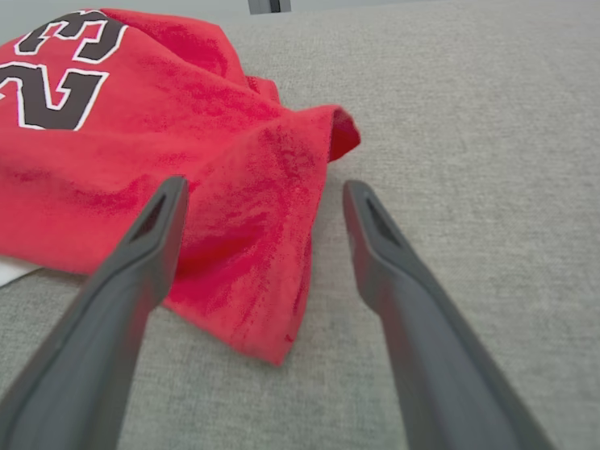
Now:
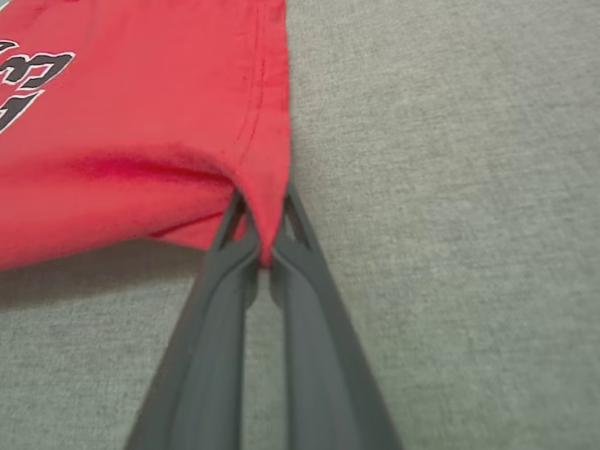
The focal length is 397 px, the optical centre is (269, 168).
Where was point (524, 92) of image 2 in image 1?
out of view
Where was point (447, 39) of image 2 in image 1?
[584, 220]
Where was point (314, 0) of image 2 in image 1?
[415, 122]
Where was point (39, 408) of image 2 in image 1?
out of view
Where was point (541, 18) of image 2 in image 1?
out of view
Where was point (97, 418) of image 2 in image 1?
out of view
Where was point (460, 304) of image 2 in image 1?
out of view
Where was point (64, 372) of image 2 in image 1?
out of view
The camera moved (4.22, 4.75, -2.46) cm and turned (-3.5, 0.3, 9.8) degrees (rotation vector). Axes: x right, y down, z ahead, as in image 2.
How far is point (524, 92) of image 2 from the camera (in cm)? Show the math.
In image 1: out of view, so can't triangulate
Estimated depth ~ 14.6 cm
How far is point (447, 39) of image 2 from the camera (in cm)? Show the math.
In image 1: (584, 220)
Lens distortion: too large to triangulate
Estimated depth ~ 17.5 cm
